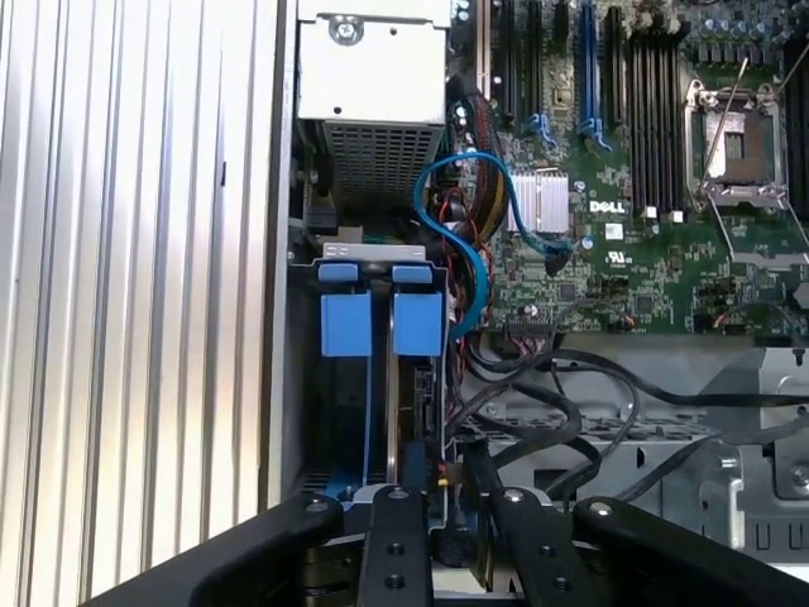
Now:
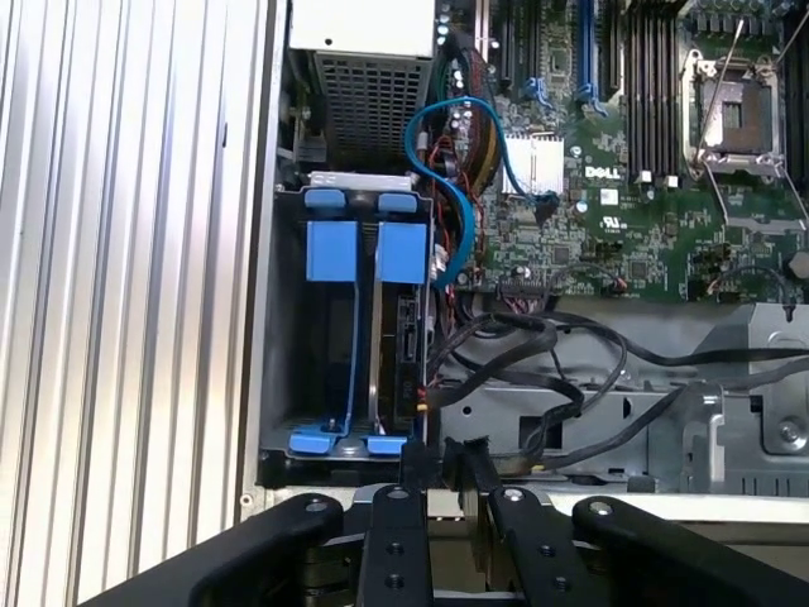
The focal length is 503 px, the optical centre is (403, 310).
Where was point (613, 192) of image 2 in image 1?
[618, 227]
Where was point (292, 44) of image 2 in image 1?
[301, 114]
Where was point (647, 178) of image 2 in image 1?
[652, 214]
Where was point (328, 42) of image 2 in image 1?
[337, 110]
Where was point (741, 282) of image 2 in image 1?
[746, 314]
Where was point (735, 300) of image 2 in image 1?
[740, 332]
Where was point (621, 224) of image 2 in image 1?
[626, 258]
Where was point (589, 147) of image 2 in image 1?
[593, 181]
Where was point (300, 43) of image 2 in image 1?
[308, 113]
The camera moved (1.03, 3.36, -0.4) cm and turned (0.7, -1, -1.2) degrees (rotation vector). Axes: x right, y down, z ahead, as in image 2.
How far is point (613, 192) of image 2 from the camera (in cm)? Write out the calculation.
Match in image 1: (618, 227)
Lens distortion: small
Without the rotation = (618, 227) rotated by (-0.7, 1, 1.2) degrees = (630, 237)
Shift in y = 237 - 192 = 45 px
Pixels from centre = 237 - 310 = -73 px
Depth = (focal length × move down - pixels from centre × move ahead) / shift = (503 × 3.36 - (-73) × (-0.4)) / 45 = (1690.08 - 29.2) / 45 = 1660.88 / 45 = 36.9 cm
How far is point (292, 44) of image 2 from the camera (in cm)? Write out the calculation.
Match in image 1: (301, 114)
Lens distortion: small
Without the rotation = (301, 114) rotated by (-0.7, 1, 1.2) degrees = (315, 120)
Shift in y = 120 - 44 = 76 px
Pixels from centre = 120 - 310 = -190 px
Depth = (focal length × move down - pixels from centre × move ahead) / shift = (503 × 3.36 - (-190) × (-0.4)) / 76 = (1690.08 - 76) / 76 = 1614.08 / 76 = 21.2 cm
